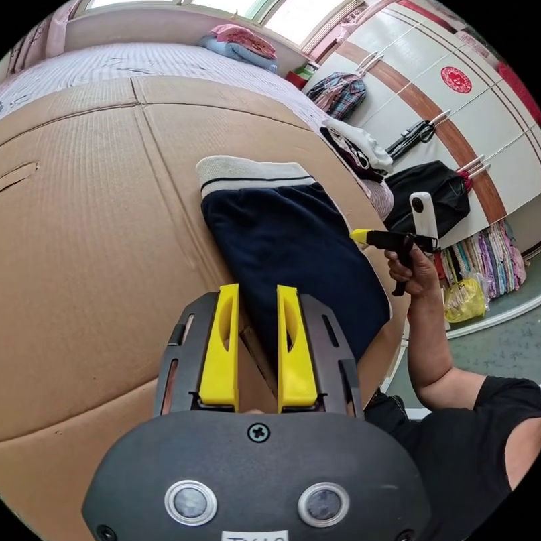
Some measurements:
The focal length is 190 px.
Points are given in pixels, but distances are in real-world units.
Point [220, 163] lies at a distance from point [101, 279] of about 22.8 cm.
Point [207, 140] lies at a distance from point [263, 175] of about 18.5 cm.
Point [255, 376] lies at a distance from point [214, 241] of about 19.7 cm.
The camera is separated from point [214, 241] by 26.6 cm.
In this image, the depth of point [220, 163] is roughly 25.5 cm.
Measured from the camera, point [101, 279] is 16.4 cm away.
